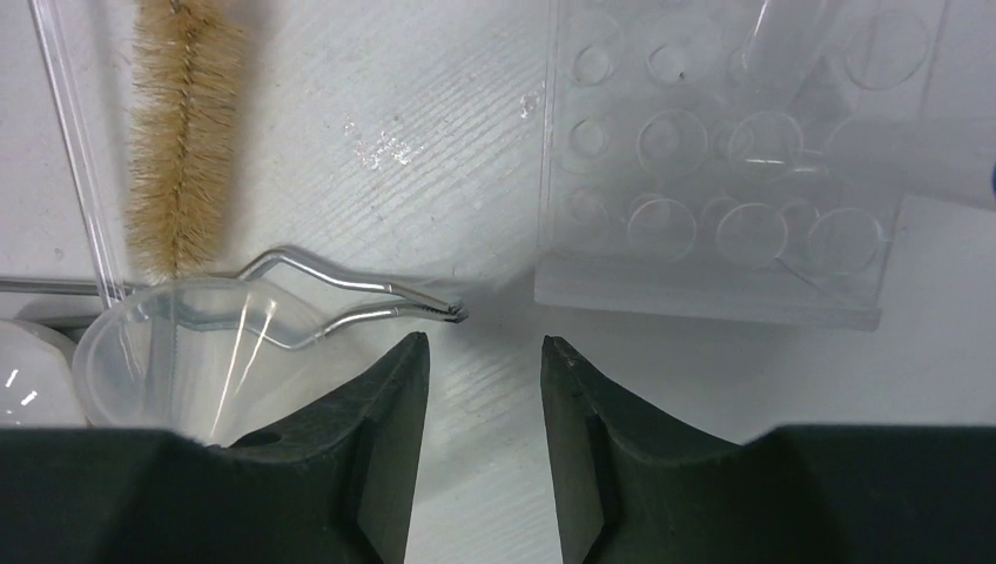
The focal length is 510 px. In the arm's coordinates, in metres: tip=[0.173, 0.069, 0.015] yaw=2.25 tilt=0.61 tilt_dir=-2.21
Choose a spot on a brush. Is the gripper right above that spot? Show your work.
Brush: pixel (188, 44)
Spot straight below the gripper: (491, 328)
Gap right in the image ≈ -0.094 m
Gap up in the image ≈ 0.086 m
Image right, in the arm's axes = (cos(yaw), sin(yaw)) = (cos(2.25), sin(2.25)) = (-0.628, 0.778)
Image up, in the arm's axes = (-sin(yaw), cos(yaw)) = (-0.778, -0.628)
Move = gap right × image right + gap up × image up = -0.094 × (-0.628, 0.778) + 0.086 × (-0.778, -0.628) = (-0.008, -0.127) m
New position = tip + move = (0.173, 0.069) + (-0.008, -0.127) = (0.165, -0.058) m
Length of the move = √((-0.008)² + (-0.127)²) = 0.127 m
Lined up (within 0.02 m)? 0.127 ≥ 0.02, so no
